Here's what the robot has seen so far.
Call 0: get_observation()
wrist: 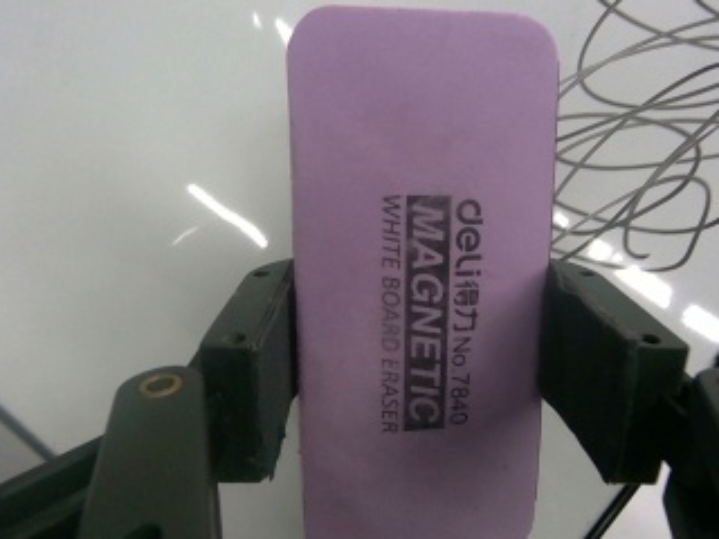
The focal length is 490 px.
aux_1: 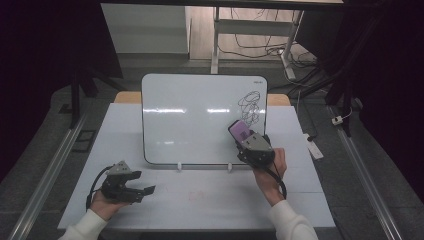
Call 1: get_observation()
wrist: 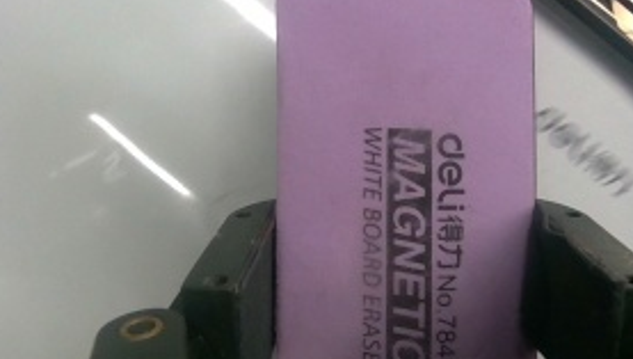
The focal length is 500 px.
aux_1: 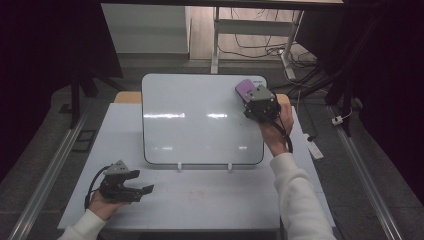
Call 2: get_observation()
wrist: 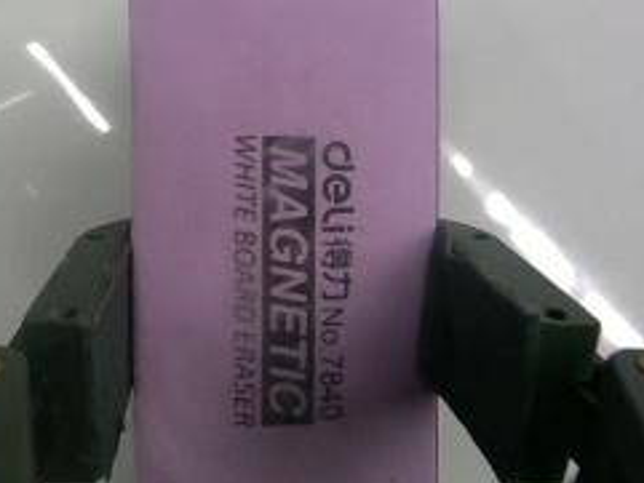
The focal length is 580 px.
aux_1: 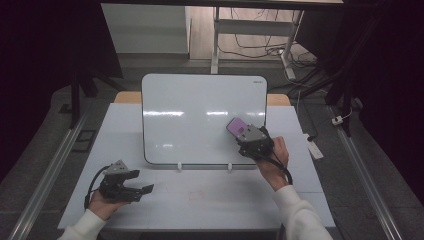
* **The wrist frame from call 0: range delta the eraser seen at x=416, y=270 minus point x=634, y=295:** -4.5 cm
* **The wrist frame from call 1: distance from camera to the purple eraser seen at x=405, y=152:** 8.5 cm
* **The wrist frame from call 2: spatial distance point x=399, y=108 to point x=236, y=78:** 2.4 cm
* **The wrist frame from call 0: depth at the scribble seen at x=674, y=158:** 12.9 cm
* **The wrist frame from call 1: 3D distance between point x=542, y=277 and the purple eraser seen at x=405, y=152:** 3.2 cm
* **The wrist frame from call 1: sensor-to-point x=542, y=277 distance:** 8.2 cm
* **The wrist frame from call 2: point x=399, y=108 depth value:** 8.7 cm
